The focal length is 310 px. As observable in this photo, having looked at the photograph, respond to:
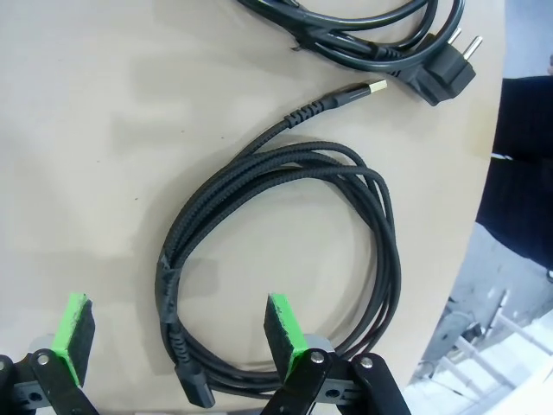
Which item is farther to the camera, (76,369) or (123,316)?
(123,316)

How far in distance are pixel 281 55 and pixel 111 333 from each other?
175 millimetres

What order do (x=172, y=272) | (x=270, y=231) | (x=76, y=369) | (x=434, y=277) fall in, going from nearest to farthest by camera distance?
(x=76, y=369) < (x=172, y=272) < (x=270, y=231) < (x=434, y=277)

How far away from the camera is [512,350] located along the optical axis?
215.2 centimetres

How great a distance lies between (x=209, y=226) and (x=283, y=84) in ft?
0.248

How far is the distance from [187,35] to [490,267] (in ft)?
7.562

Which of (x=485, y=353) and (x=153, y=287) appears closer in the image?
(x=153, y=287)

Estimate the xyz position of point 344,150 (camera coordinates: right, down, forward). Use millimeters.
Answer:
(34, -32, 152)

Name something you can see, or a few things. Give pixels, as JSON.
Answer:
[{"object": "plugged cord", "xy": [441, 73]}]

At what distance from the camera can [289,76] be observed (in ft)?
0.466

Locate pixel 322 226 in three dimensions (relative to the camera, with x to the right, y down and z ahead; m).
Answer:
(0.026, 0.007, 0.176)

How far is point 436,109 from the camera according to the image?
0.579 feet

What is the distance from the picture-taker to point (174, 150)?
0.448 feet

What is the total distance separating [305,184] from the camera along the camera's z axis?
0.164m

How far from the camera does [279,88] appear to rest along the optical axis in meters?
0.143

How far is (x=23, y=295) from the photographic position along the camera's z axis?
5.14 inches

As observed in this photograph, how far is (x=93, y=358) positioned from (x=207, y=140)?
14.9cm

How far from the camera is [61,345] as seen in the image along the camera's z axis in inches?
3.23
